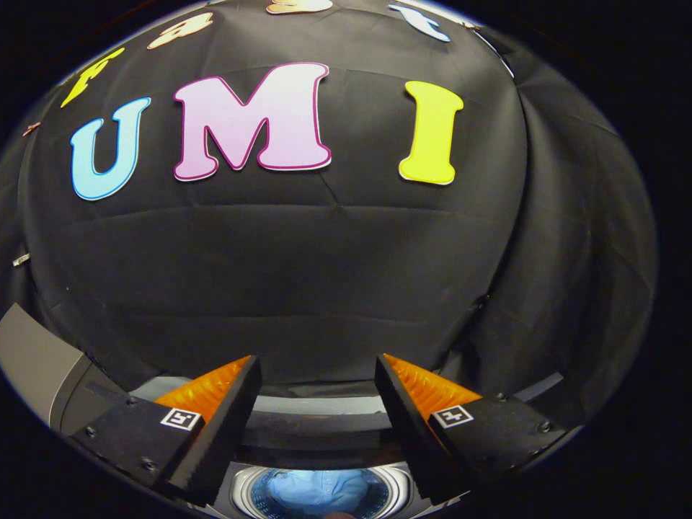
Question: Any idea how far pixel (360, 348) is from the booth wall at pixel (314, 288)? Roughly is fine.
Answer: 11in

Question: closer one? the booth wall at pixel (314, 288) / pixel (360, 348)
Answer: the booth wall at pixel (314, 288)

Question: As seen in the photo, which lies farther from the camera: pixel (259, 138) or pixel (384, 197)?
Answer: pixel (384, 197)

Question: Does pixel (416, 230) lie beyond 50in of the camera? Write 1 for yes and 0 for no.
Answer: 0

Question: Compute the depth of pixel (146, 272) in camera coordinates. Roughly is fine.
Answer: 19in

